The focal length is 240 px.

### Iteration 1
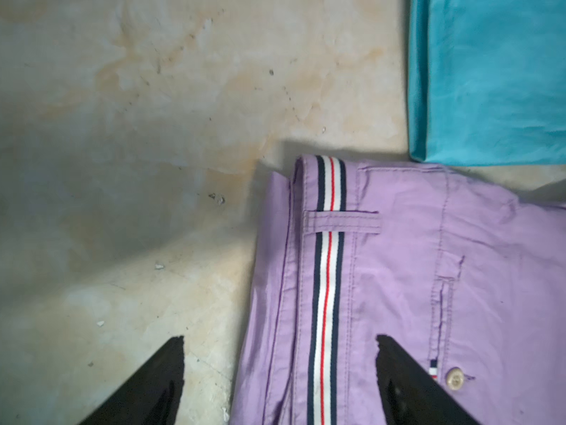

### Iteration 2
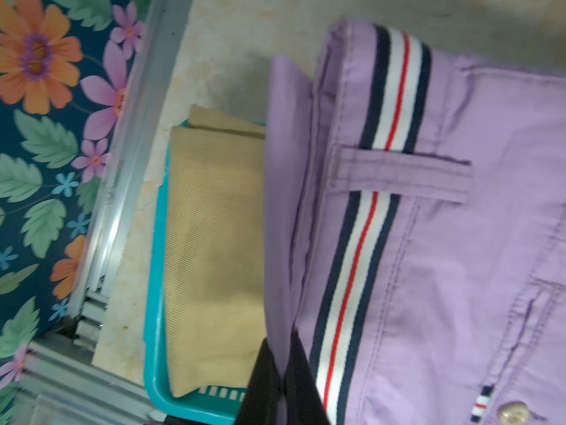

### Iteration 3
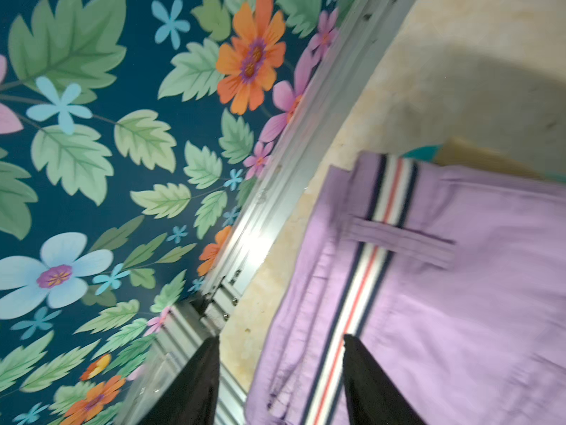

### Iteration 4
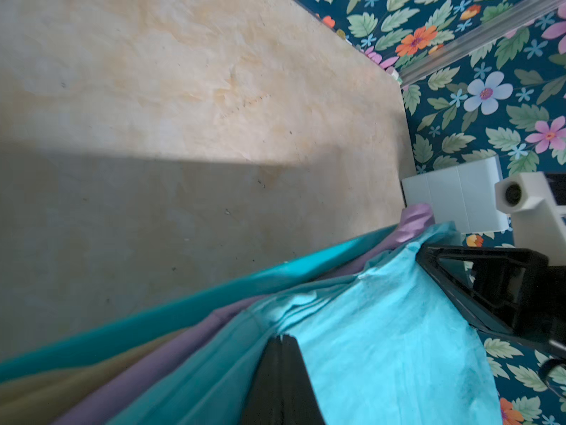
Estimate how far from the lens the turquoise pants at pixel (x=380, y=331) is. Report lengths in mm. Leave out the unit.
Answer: 144
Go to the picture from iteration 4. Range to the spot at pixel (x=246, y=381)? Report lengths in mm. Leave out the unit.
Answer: 85
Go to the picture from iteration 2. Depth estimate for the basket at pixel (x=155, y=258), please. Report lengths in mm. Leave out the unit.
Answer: 215
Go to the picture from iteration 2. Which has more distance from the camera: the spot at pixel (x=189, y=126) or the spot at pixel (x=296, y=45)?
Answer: spot at pixel (x=296, y=45)
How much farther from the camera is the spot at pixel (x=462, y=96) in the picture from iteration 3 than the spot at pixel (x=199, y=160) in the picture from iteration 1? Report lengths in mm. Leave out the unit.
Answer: 77
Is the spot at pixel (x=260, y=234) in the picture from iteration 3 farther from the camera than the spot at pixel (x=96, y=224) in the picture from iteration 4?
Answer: yep
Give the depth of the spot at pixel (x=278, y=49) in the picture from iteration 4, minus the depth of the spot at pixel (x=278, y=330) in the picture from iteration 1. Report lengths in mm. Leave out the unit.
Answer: 170
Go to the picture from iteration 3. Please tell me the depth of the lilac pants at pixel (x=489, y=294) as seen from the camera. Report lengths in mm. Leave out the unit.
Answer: 126
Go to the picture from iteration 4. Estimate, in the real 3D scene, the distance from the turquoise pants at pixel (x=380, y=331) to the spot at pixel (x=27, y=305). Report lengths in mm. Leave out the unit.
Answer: 203
